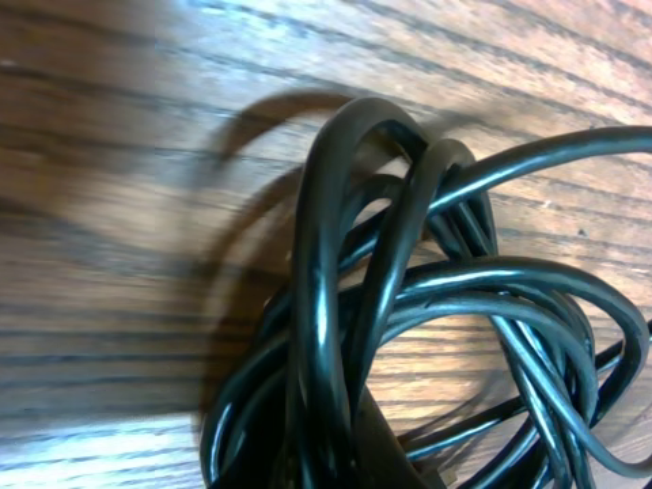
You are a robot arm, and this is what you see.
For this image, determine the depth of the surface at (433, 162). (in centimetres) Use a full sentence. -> Relative to the camera, the surface at (433, 162) sits at a depth of 7.1 cm.
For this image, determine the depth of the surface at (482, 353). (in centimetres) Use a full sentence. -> Relative to the camera, the surface at (482, 353) sits at a depth of 12.6 cm.
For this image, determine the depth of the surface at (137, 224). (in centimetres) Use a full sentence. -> Relative to the camera, the surface at (137, 224) sits at a depth of 6.7 cm.
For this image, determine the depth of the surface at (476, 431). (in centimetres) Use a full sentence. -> Relative to the camera, the surface at (476, 431) sits at a depth of 13.4 cm.
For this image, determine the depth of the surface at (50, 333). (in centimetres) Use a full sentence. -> Relative to the camera, the surface at (50, 333) sits at a depth of 6.9 cm.
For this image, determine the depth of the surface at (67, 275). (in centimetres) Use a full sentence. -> Relative to the camera, the surface at (67, 275) sits at a depth of 6.6 cm.
